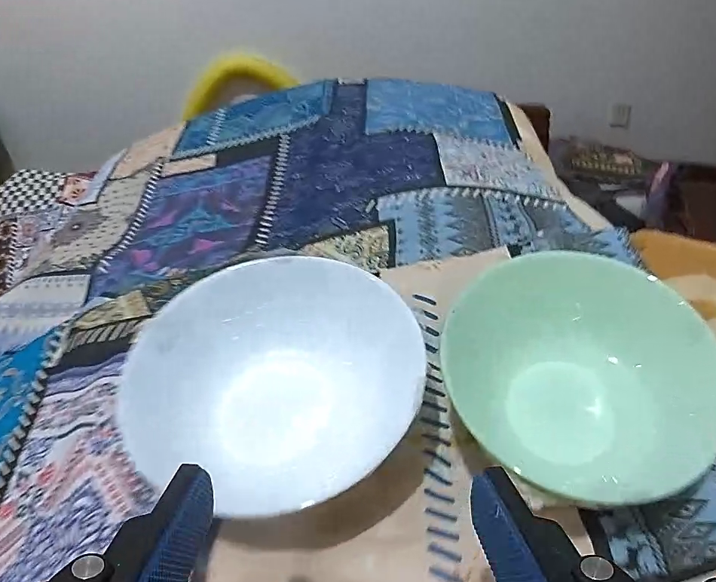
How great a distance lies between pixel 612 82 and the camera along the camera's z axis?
4.356 feet

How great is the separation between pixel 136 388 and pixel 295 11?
1.322 metres

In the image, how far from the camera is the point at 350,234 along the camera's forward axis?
16.98 inches

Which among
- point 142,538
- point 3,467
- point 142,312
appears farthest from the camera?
point 142,312

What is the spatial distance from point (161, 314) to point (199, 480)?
152mm

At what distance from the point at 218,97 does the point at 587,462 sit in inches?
56.00

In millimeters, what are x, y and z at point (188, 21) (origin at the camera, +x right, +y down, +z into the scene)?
(-487, -832, 1171)

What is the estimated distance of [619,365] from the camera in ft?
0.715

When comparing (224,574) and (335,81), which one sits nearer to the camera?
(224,574)

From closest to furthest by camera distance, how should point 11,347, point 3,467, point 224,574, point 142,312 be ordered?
point 224,574
point 3,467
point 142,312
point 11,347

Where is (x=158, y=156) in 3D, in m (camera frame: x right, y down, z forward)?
(-0.312, -0.224, 0.677)

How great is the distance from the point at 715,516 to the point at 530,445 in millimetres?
104

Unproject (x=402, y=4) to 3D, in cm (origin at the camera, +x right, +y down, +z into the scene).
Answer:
(13.8, -85.5, 119.2)

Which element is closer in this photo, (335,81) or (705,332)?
(705,332)

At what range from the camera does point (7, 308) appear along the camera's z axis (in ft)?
1.530

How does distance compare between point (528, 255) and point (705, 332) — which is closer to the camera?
point (705, 332)

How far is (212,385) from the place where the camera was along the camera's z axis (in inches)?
9.42

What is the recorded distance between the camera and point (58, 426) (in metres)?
0.250

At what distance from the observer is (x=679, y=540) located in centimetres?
14.5

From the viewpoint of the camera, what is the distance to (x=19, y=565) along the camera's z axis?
16.9 centimetres

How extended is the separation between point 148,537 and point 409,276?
22.8 cm

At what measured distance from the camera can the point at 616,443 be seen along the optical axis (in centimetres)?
19.7

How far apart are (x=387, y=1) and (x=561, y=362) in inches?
51.41
